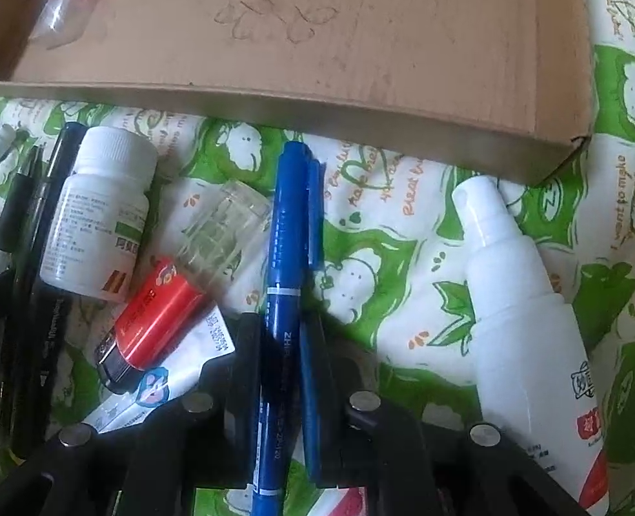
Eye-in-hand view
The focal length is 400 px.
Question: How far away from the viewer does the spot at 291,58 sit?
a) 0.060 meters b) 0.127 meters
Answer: b

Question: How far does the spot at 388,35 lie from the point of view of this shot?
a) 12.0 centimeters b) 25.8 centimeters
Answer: a

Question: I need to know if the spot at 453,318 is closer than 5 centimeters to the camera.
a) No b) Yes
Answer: a

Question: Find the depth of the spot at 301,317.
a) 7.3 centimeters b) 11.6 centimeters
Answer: b

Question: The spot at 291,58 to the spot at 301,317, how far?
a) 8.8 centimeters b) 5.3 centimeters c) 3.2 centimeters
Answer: a

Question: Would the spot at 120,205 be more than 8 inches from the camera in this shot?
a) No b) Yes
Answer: a

